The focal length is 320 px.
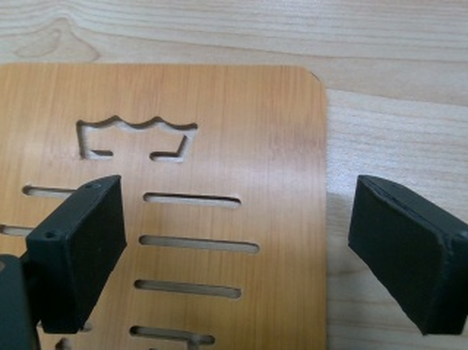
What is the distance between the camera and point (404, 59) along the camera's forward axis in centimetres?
12.3

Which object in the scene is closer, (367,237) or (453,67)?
(367,237)

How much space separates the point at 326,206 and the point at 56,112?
110mm

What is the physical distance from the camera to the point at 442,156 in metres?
0.12

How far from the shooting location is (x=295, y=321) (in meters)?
0.10

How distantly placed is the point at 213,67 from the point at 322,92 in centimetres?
4.2

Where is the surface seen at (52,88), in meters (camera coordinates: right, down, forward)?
(-0.075, -0.036, 0.125)

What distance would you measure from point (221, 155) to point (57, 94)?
2.85 inches

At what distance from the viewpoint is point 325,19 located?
0.416 feet

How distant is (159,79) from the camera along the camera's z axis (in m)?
0.12

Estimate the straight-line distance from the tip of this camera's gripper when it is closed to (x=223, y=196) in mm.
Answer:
5

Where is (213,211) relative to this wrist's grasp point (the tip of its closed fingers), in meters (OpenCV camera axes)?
(-0.008, 0.007, 0.000)

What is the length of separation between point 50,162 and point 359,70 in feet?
0.40

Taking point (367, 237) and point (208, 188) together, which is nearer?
point (367, 237)

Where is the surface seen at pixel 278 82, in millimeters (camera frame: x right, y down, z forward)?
(17, -35, 121)

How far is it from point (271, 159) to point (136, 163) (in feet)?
0.16

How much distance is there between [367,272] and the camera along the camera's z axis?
4.29 inches

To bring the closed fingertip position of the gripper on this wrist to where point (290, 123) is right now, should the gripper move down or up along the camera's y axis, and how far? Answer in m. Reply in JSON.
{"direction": "up", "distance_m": 0.025}

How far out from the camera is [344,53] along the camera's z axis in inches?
4.88

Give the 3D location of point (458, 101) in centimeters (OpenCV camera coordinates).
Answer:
(8.0, -2.6, 11.9)

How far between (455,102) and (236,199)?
8.6cm

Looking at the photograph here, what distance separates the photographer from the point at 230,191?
0.11 metres

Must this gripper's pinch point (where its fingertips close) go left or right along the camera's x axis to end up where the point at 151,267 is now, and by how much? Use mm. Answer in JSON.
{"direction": "left", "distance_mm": 30}

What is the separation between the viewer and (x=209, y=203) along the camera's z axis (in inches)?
4.51
